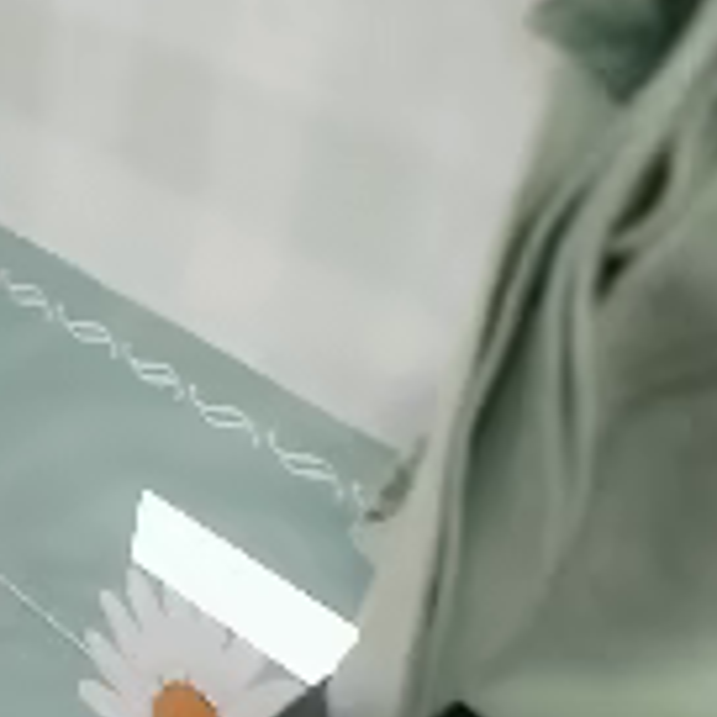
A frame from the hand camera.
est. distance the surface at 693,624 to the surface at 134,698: 23.7 cm
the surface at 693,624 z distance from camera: 27.2 cm
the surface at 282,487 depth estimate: 36.7 cm
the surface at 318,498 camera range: 35.8 cm
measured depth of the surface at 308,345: 35.3 cm
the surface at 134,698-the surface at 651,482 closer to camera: the surface at 651,482
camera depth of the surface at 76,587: 45.0 cm
